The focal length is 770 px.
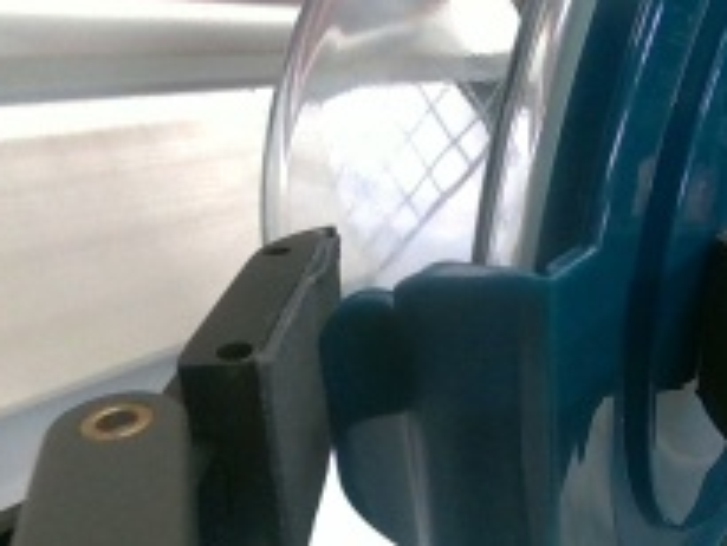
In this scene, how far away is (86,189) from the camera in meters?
0.404

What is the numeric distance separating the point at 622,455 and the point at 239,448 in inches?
2.05

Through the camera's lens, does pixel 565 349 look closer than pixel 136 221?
Yes

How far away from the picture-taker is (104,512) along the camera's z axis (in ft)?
0.217

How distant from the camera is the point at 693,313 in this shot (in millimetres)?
108

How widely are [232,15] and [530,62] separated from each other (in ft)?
0.450

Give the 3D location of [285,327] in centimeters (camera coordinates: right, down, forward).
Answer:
(-0.8, 0.6, 8.7)

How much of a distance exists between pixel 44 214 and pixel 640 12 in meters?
0.349

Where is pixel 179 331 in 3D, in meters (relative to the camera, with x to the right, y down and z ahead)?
(-0.086, 0.028, 0.382)

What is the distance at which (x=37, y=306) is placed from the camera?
0.355 metres

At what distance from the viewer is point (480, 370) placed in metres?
0.085

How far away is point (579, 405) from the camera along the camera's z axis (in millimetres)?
87

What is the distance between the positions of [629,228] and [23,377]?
0.302 metres

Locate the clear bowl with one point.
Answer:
(398, 111)

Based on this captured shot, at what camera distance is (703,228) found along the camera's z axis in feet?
0.346

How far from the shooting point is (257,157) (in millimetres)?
480

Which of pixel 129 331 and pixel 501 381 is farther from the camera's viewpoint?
pixel 129 331

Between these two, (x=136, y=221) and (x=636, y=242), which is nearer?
(x=636, y=242)
